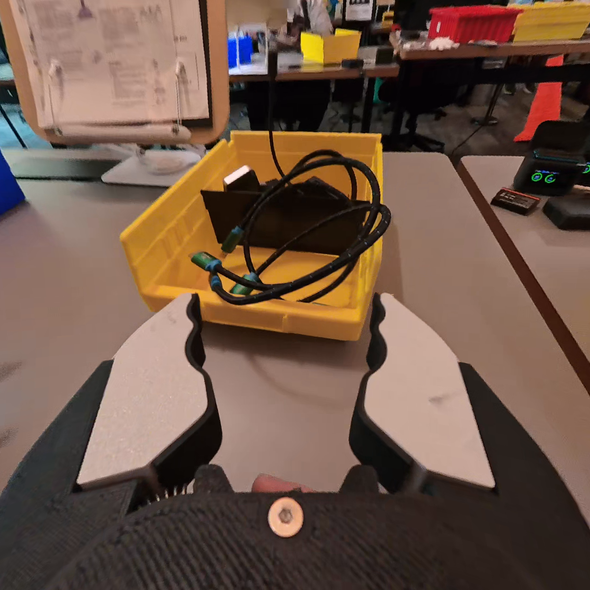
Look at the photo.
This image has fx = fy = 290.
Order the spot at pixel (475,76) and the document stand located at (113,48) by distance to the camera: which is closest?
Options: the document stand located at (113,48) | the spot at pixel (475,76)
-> the document stand located at (113,48)
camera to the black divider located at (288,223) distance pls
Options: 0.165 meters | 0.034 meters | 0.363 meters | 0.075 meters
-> 0.363 meters
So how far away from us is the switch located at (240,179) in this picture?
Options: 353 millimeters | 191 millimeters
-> 353 millimeters
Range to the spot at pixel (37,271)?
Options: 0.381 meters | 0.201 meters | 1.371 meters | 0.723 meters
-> 0.381 meters
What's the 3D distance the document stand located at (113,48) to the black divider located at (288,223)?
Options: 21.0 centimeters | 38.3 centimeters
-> 38.3 centimeters
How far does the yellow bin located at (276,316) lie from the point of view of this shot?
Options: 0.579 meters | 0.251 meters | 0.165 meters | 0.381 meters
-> 0.251 meters
